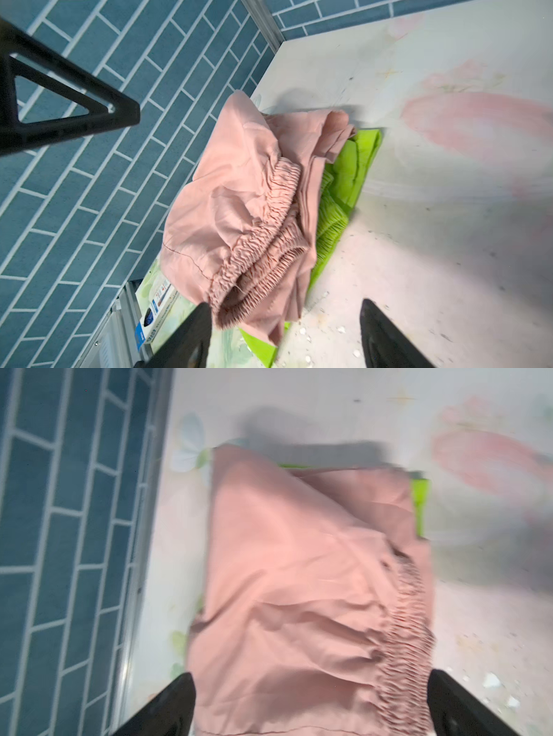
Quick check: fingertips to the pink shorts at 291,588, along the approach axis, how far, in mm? 153 mm in the pointing direction.
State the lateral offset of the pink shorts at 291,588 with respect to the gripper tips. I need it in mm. 19 mm to the left to line up with the pink shorts at 291,588.
